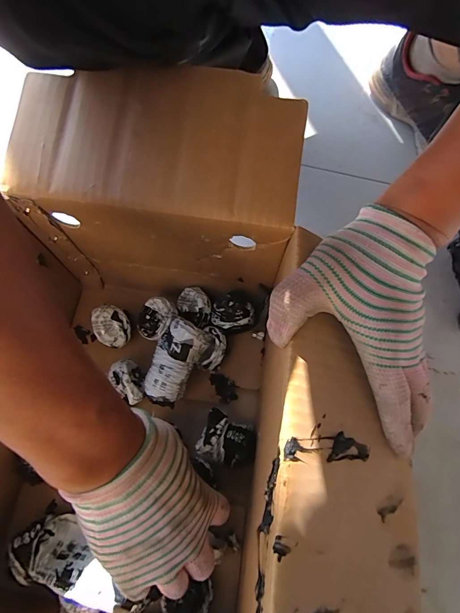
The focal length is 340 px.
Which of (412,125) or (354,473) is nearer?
(354,473)

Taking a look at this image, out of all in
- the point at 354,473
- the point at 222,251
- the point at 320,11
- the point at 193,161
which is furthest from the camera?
the point at 320,11

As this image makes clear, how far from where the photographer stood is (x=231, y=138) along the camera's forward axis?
0.27 meters

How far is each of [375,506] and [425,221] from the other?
19.7 centimetres

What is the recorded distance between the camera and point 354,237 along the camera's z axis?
0.23 m

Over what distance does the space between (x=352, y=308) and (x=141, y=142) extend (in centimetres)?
20.9

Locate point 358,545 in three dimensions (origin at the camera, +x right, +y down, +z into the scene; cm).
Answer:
(8.1, 15.0, 21.1)

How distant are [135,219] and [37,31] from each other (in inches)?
5.02

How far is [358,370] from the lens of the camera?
24.9cm

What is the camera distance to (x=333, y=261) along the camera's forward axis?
224 mm

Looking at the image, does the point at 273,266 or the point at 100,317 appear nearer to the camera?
the point at 273,266

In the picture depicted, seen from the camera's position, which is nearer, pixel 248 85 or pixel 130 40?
pixel 130 40

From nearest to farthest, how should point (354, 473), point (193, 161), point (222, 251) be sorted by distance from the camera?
1. point (354, 473)
2. point (193, 161)
3. point (222, 251)

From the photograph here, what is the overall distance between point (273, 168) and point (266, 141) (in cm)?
2.4

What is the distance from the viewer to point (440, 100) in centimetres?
46.4

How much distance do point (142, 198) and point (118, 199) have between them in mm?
19

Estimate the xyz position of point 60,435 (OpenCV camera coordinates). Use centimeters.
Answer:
(-9.7, 7.4, 19.3)

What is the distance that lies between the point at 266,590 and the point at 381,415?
0.435 ft

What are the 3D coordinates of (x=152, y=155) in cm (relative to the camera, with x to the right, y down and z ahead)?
(-6.2, -12.1, 26.9)

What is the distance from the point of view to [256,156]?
0.27 metres

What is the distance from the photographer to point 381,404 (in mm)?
240

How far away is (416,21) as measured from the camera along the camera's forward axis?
34.5 cm

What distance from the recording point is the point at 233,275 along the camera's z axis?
0.37 m
